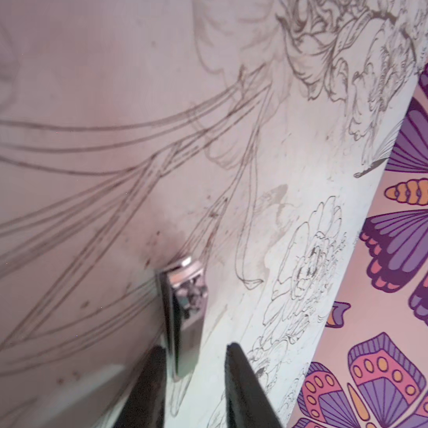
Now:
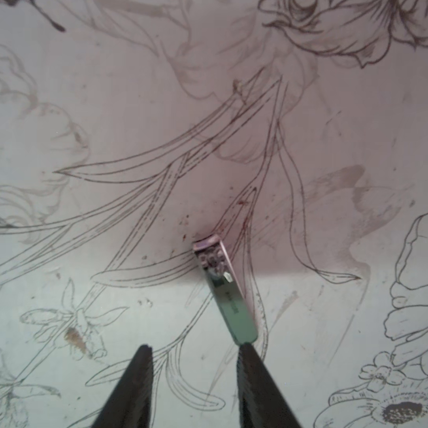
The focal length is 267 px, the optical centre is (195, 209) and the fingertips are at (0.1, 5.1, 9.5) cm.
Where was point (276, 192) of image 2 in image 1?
[238, 205]
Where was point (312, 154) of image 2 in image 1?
[268, 169]
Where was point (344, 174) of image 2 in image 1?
[278, 191]
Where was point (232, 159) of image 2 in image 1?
[217, 162]
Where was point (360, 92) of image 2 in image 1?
[302, 121]
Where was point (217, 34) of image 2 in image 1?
out of view
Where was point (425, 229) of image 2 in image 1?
[297, 237]
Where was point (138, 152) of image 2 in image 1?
[114, 123]
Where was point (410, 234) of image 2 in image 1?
[291, 242]
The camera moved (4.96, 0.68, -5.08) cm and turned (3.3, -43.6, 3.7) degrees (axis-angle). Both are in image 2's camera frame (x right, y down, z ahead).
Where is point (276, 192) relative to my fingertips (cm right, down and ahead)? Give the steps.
Same point in image 1: (238, 205)
Lens distortion: small
Without the rotation = (238, 205) rotated by (-3.3, 43.6, -3.7) degrees = (546, 209)
Parallax in x = 546 - 276 = 270 px
Pixels from centre = 546 - 195 = 351 px
Depth = (focal length * move right - pixels from centre * move ahead) / parallax = (267 * 4.96 - 351 * (-5.08)) / 270 = (1324.32 - (-1783.08)) / 270 = 3107.4 / 270 = 11.5 cm
Right of the camera = (x - centre x) * depth / focal length = (276 - 195) * 11.5 / 267 = 3.5 cm
Down from the camera = (y - centre y) * depth / focal length = (192 - 209) * 11.5 / 267 = -0.7 cm
Offset = (right, down, depth) - fingertips = (3.5, -0.7, 11.5) - (0.1, 5.1, 9.5) = (3.4, -5.8, 2.0) cm
If I closed now, would that point be between the fingertips? no
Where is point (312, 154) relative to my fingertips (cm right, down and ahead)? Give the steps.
Same point in image 1: (268, 169)
Lens distortion: small
Without the rotation = (268, 169) rotated by (-3.3, 43.6, -3.7) degrees = (626, 139)
Parallax in x = 626 - 312 = 314 px
Pixels from centre = 626 - 195 = 431 px
Depth = (focal length * move right - pixels from centre * move ahead) / parallax = (267 * 4.96 - 431 * (-5.08)) / 314 = (1324.32 - (-2189.48)) / 314 = 3513.8 / 314 = 11.2 cm
Right of the camera ~ 4.9 cm
Down from the camera ~ -2.1 cm
Offset = (right, down, depth) - fingertips = (4.9, -2.1, 11.2) - (0.1, 5.1, 9.5) = (4.8, -7.2, 1.7) cm
If I closed now, would that point be between the fingertips? no
